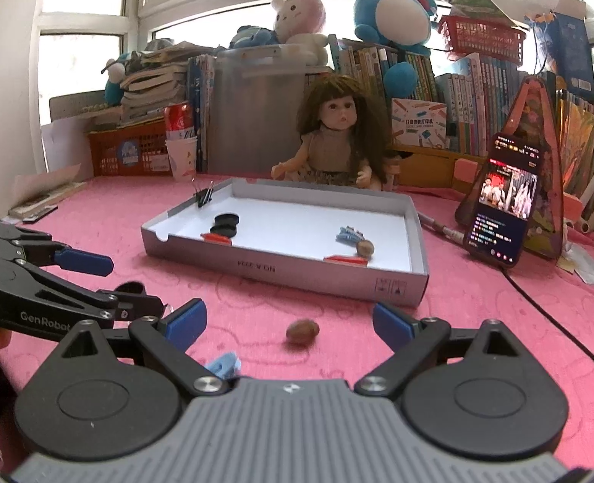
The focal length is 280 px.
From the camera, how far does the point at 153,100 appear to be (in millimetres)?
577

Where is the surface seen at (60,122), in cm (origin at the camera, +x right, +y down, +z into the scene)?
(-69.6, -34.5, 56.3)

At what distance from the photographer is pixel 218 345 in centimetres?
19.5

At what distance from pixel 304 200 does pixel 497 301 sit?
0.318 metres

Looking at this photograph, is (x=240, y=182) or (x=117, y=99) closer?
(x=240, y=182)

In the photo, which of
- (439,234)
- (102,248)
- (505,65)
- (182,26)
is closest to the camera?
(102,248)

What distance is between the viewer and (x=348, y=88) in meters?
0.425

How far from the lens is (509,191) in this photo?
0.908 feet

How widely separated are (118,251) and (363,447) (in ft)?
1.174

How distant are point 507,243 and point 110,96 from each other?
3.208 feet

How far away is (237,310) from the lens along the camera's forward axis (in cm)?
22.9

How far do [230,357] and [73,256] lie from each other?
0.502 ft

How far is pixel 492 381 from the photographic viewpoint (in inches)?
1.95

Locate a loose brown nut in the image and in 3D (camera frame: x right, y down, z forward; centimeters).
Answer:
[302, 331], at (0.4, 6.3, 19.3)

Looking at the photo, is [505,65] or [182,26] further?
[182,26]

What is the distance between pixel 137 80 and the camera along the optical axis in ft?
1.860

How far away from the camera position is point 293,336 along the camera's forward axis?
193 millimetres

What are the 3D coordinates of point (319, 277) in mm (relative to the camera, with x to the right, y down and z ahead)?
(19, 31, 243)
